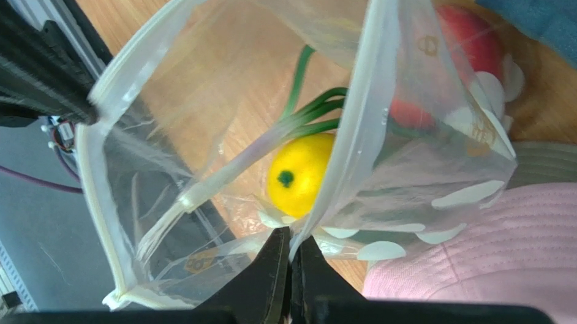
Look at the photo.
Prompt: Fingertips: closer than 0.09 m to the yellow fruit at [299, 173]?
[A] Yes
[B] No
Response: [B] No

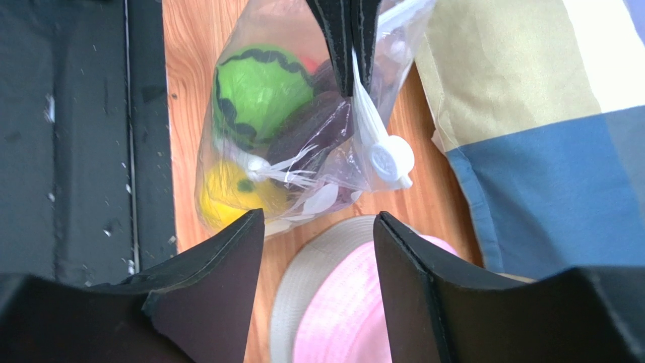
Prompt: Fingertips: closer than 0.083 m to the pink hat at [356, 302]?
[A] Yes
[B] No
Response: [B] No

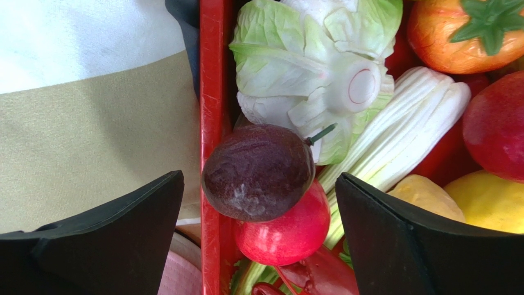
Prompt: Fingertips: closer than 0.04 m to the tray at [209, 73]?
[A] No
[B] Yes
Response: [A] No

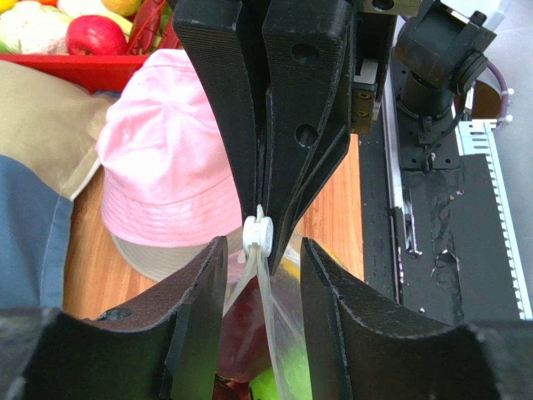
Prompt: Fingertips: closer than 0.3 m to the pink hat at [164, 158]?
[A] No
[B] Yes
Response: [B] Yes

